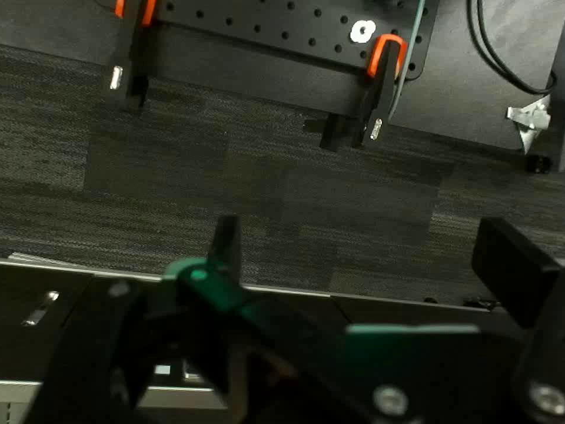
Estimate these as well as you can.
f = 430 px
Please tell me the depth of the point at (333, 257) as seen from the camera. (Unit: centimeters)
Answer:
131.5 cm
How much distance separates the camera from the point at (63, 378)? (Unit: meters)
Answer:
0.078 m
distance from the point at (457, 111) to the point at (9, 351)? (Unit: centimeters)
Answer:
69.2 cm
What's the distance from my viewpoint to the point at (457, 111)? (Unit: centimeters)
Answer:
47.8 cm
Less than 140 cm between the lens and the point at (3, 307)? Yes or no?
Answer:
yes
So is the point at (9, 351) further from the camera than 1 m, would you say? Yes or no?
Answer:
no
